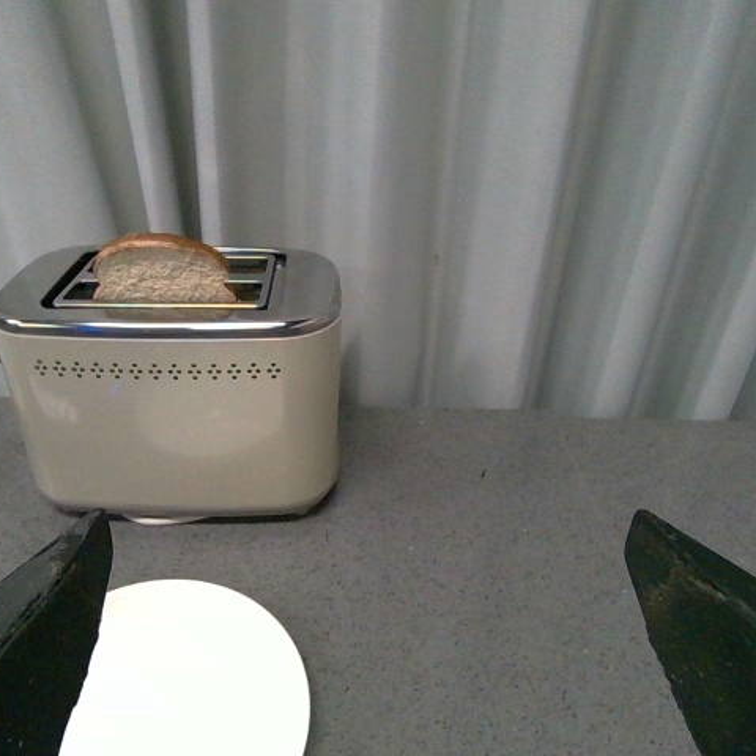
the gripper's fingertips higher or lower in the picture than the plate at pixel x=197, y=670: higher
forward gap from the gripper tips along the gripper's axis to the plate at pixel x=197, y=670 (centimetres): 17.5
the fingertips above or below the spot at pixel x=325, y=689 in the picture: above
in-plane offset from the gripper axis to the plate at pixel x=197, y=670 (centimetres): left: 7.6, then down: 28.3
